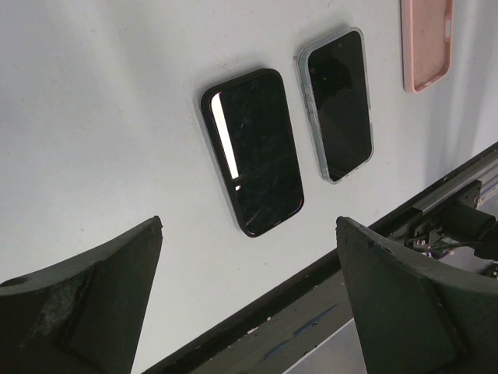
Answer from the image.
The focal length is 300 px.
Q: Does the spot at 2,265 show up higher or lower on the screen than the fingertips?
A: lower
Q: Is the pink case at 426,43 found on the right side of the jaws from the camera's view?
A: yes
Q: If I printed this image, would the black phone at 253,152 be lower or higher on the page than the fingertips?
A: higher
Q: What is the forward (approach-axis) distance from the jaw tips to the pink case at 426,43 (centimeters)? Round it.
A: 28cm
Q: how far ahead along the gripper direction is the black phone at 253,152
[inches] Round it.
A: 5in
